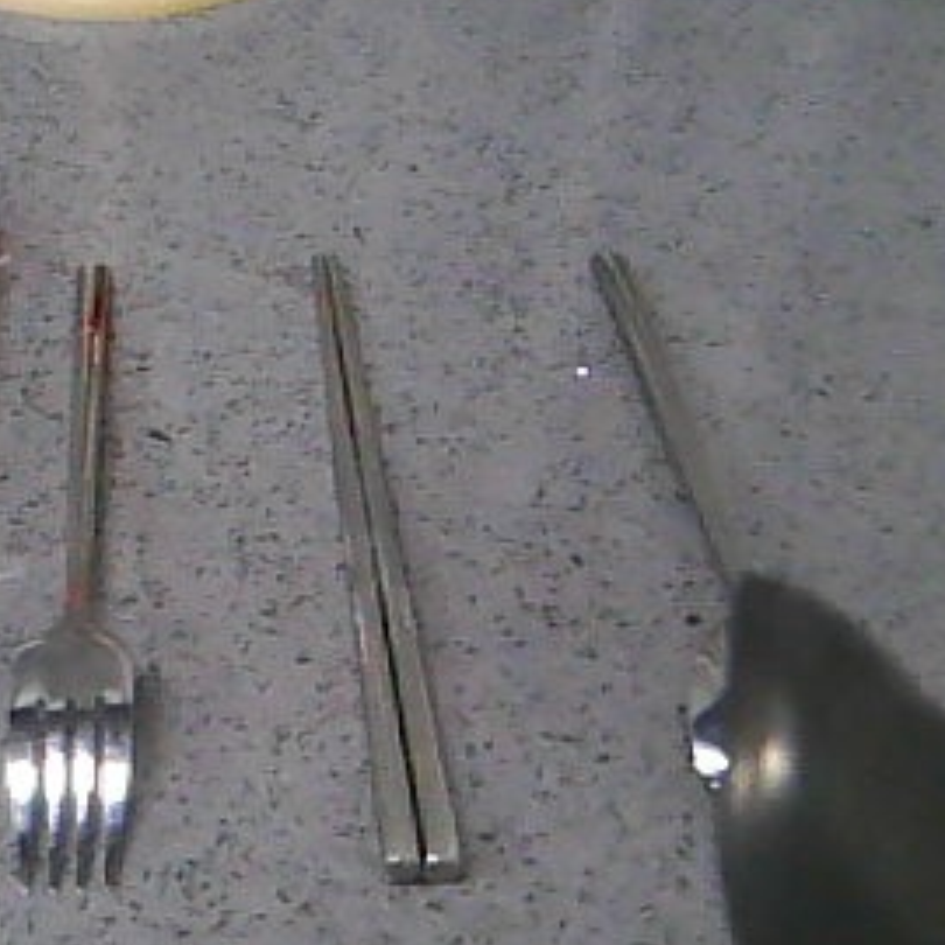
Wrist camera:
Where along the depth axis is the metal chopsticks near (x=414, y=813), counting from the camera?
12.6 inches
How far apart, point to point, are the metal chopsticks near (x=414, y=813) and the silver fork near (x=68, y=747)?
2.6 inches
